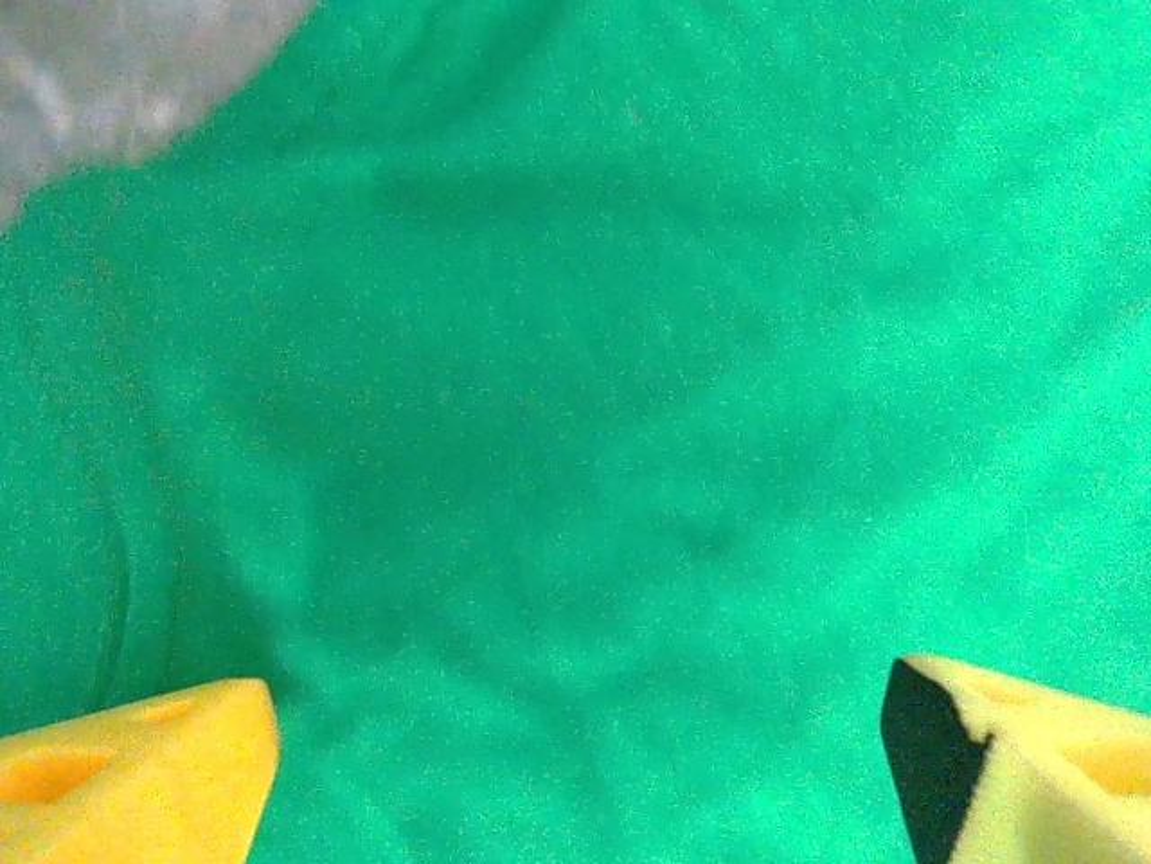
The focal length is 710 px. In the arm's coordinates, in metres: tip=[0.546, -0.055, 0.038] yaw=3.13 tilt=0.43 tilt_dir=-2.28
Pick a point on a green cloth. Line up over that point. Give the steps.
Green cloth: pixel (565, 382)
Where the gripper would land: (544, 641)
Offset right in the picture ≈ 0.004 m
Offset up in the picture ≈ 0.040 m
Picture right, in the arm's axes = (cos(yaw), sin(yaw)) = (cos(3.13), sin(3.13)) = (-1.000, 0.012)
Picture up, in the arm's axes = (-sin(yaw), cos(yaw)) = (-0.012, -1.000)
Move = offset right · picture right + offset up · picture up = 0.004 · (-1.000, 0.012) + 0.040 · (-0.012, -1.000) = (-0.004, -0.040) m
Target = tip + move = (0.546, -0.055) + (-0.004, -0.040) = (0.542, -0.095) m
Distance to move = √((-0.004)² + (-0.040)²) = 0.040 m
Lined up already (within 0.02 m)? 0.040 ≥ 0.02, so no
